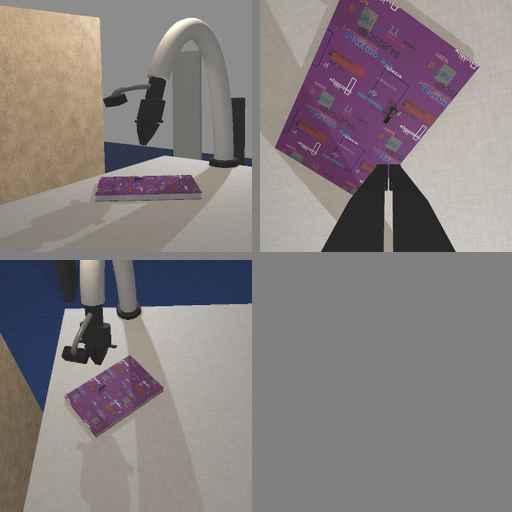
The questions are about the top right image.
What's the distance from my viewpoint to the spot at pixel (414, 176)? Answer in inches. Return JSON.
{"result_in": 9.7}
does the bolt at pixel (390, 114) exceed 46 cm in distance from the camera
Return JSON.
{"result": false}
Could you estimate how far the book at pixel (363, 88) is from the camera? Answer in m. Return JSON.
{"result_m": 0.198}
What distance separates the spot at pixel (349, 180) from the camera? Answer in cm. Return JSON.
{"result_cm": 24.3}
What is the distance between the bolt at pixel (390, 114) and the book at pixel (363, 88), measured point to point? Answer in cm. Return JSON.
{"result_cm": 4.7}
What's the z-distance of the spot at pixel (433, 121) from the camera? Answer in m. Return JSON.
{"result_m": 0.200}
